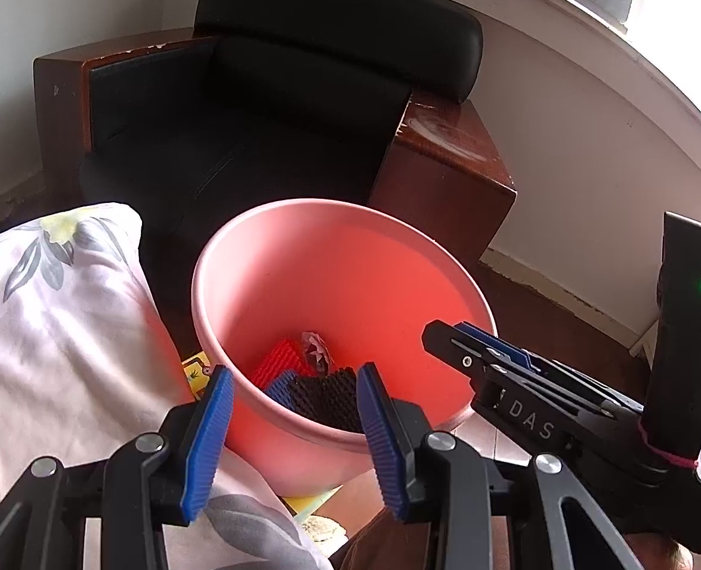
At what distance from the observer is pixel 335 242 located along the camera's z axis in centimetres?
34.3

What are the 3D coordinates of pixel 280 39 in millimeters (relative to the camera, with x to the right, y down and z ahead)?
(-161, -646, 800)

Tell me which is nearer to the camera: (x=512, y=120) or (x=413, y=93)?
(x=413, y=93)

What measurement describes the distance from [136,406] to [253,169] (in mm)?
555

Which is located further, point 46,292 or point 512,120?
point 512,120

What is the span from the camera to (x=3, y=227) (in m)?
0.720

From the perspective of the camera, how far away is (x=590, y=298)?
4.234ft

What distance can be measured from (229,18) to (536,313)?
139.5 cm

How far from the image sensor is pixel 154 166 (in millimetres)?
564

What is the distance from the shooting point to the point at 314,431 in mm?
169

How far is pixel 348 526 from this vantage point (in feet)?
1.912

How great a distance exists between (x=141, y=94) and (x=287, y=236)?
0.606 m

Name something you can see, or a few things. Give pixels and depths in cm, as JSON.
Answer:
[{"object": "crumpled patterned wrapper", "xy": [315, 345], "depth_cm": 40.2}, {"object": "pink bin", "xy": [277, 247], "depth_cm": 31.7}, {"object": "black armchair", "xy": [300, 104], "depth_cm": 83.0}]

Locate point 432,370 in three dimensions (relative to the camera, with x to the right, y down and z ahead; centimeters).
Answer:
(7.6, 7.7, 32.3)

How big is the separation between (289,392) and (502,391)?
0.759 feet

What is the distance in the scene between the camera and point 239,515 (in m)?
0.150

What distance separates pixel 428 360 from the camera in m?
0.334

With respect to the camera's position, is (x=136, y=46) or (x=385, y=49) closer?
(x=136, y=46)
